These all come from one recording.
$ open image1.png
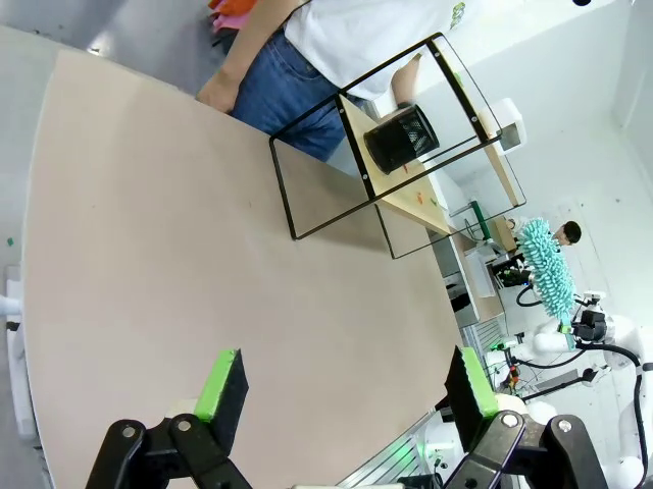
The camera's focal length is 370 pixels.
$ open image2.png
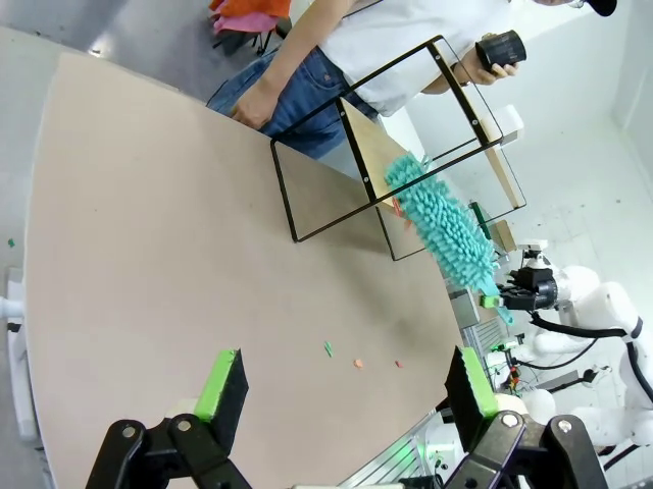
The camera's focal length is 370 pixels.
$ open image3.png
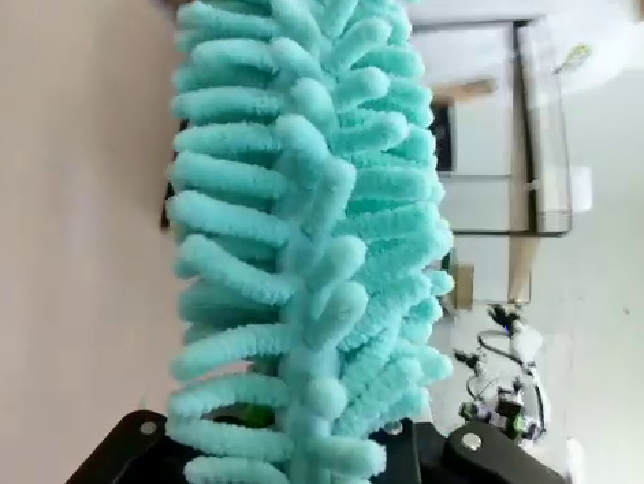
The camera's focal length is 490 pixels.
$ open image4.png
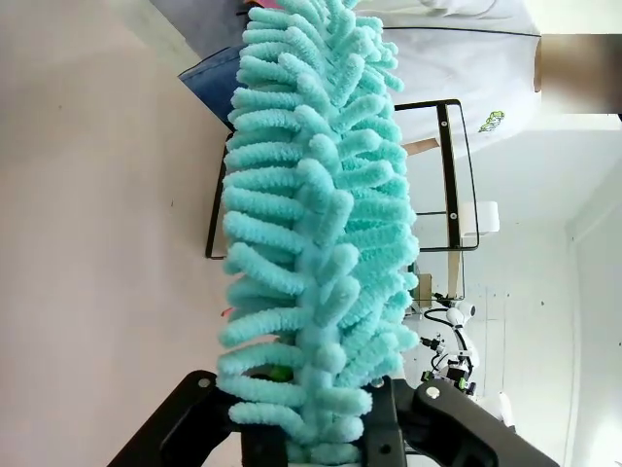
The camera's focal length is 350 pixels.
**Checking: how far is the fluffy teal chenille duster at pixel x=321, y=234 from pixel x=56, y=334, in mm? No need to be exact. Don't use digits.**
Three hundred thirteen millimetres

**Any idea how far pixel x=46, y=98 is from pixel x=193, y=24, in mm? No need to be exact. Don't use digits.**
One thousand four hundred eighty-five millimetres

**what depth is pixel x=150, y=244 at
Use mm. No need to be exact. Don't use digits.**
Three hundred ninety-nine millimetres

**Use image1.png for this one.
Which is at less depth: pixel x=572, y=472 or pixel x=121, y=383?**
Pixel x=572, y=472

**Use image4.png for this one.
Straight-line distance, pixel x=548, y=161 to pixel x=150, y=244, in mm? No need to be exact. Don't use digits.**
Three thousand four hundred sixty-one millimetres

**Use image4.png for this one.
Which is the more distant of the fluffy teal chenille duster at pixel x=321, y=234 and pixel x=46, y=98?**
Pixel x=46, y=98

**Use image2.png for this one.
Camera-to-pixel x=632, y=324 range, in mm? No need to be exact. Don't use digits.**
Five hundred sixty-six millimetres

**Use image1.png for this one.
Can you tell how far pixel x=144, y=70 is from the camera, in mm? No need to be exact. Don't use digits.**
One thousand two hundred ninety-seven millimetres

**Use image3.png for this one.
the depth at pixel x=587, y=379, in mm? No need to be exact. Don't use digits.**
Three thousand five hundred seventy-six millimetres

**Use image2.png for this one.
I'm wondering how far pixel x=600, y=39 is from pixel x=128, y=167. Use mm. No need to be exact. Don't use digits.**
Three thousand seven hundred forty-four millimetres

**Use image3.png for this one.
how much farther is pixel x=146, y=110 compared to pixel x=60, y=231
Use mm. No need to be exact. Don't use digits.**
One hundred twenty-three millimetres

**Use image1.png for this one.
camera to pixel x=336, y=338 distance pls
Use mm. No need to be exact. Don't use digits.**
Six hundred twenty-nine millimetres

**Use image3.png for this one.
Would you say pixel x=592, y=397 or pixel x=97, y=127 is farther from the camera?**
Pixel x=592, y=397

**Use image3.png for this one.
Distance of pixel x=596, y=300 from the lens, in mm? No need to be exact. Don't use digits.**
Three thousand seven hundred fifty-nine millimetres

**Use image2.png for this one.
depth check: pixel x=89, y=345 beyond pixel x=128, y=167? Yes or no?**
No

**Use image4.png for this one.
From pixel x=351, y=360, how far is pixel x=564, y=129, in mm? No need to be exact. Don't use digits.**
Three thousand three hundred six millimetres

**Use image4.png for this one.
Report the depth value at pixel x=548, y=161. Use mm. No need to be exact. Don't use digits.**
Two thousand seven hundred fifty-four millimetres

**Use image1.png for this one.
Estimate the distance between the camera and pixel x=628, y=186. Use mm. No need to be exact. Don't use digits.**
Three thousand one hundred eighty-two millimetres

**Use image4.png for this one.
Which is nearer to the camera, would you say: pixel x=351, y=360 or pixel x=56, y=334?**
Pixel x=351, y=360

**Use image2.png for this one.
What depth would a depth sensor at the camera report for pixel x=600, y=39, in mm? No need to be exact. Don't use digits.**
Two thousand two hundred twenty-seven millimetres

